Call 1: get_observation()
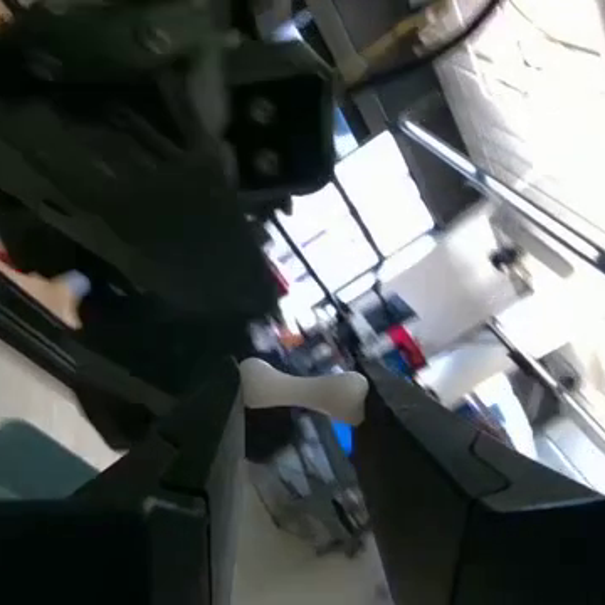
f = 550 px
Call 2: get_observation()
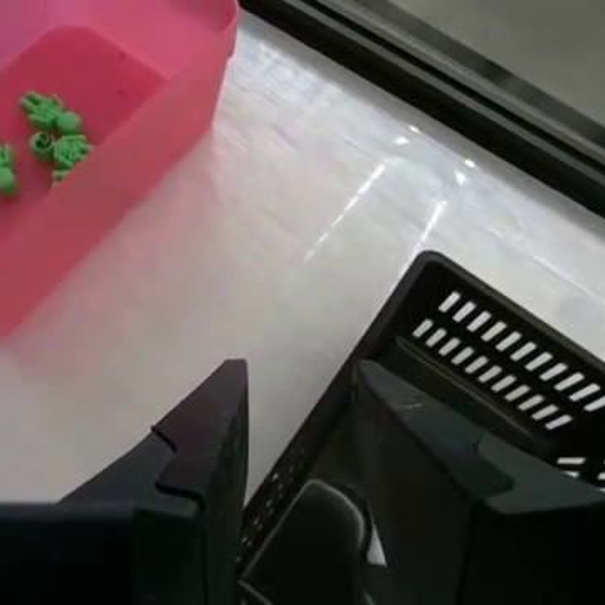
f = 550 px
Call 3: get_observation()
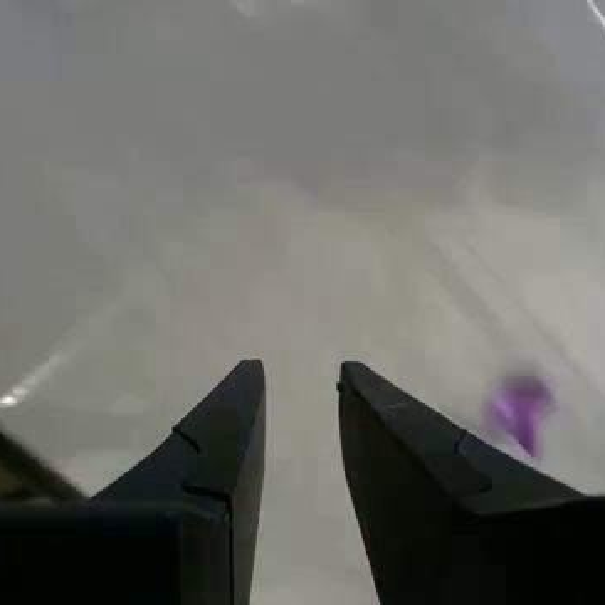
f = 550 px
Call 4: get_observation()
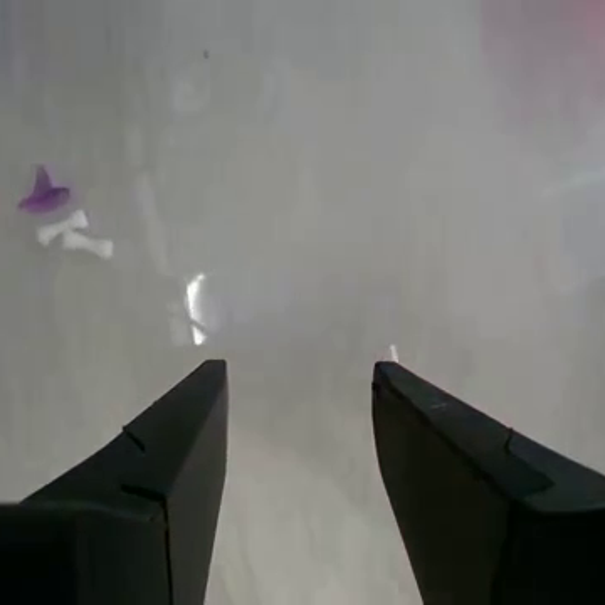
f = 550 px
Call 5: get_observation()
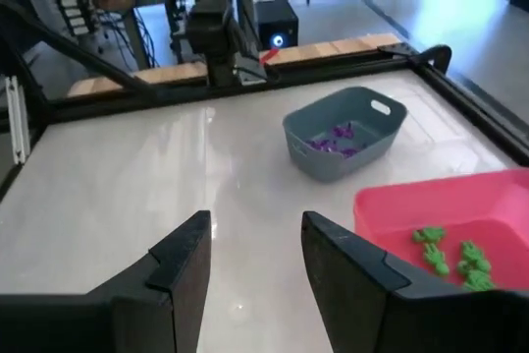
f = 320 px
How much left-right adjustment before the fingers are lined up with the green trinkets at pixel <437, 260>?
right 18.8 centimetres

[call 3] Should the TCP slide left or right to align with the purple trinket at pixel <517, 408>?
right

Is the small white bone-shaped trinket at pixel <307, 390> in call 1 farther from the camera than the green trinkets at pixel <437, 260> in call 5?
no

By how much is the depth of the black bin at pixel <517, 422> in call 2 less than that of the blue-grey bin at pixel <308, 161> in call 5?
18.3 centimetres

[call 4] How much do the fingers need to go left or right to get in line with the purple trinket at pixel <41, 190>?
left 11.7 centimetres

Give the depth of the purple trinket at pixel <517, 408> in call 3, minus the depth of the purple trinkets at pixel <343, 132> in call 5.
-30.3 centimetres

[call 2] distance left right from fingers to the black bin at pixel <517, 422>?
right 10.2 centimetres

